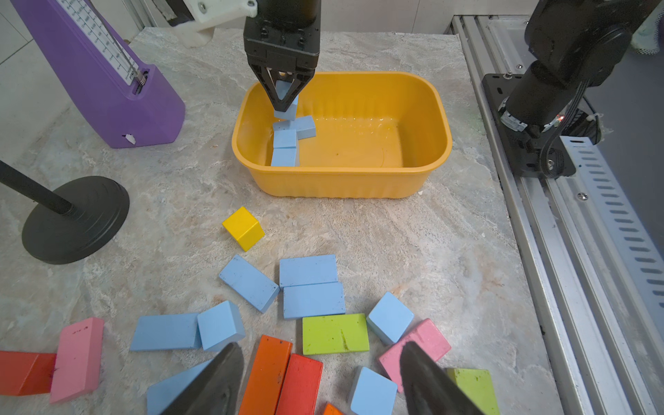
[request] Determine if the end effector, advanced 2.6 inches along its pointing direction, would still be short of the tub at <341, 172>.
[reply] yes
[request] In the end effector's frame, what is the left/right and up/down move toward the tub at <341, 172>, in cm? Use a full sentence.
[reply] In the gripper's own frame, pointing the fingers straight at the tub at <341, 172> calls for a shift of 1.8 centimetres to the right and 2.1 centimetres up.
